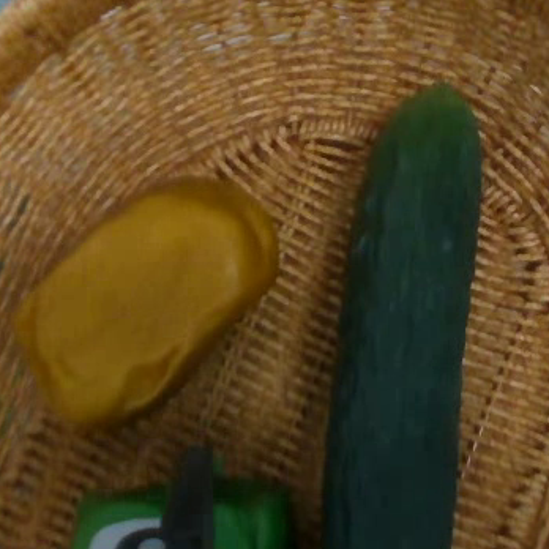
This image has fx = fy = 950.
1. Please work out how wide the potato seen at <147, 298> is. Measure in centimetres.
5 cm
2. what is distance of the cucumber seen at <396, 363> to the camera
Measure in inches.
Depth: 11 in.
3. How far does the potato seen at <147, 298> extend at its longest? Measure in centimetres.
9 cm.
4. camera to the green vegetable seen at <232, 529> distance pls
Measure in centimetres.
Estimated at 27 cm.
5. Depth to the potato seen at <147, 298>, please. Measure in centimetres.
The potato seen at <147, 298> sits about 29 cm away.
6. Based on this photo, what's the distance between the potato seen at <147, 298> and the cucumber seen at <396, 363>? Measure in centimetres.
Roughly 8 cm in a straight line.
